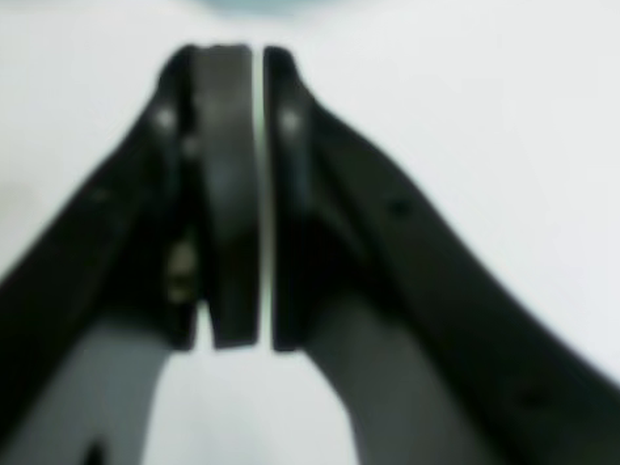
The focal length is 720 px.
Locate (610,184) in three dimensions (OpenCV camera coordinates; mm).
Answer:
(78, -13, 193)

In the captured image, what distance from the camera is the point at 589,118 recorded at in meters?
0.193

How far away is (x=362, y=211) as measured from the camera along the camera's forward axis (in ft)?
0.269

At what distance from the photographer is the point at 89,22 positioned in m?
0.183

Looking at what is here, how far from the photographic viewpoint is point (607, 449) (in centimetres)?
5.6

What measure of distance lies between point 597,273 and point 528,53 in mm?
60

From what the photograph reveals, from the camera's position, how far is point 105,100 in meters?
0.183

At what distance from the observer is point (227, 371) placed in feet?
0.616

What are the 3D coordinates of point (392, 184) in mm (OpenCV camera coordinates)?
(10, -6, 87)

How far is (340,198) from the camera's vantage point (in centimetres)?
8.6

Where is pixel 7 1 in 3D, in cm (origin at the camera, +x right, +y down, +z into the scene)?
(-8.1, -6.1, 18.1)

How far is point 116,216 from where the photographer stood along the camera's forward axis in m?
0.080

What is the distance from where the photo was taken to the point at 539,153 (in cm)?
19.2

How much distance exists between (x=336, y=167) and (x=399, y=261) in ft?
0.062

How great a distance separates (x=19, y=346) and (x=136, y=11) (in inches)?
5.55

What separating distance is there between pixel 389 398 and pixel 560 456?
0.024 metres
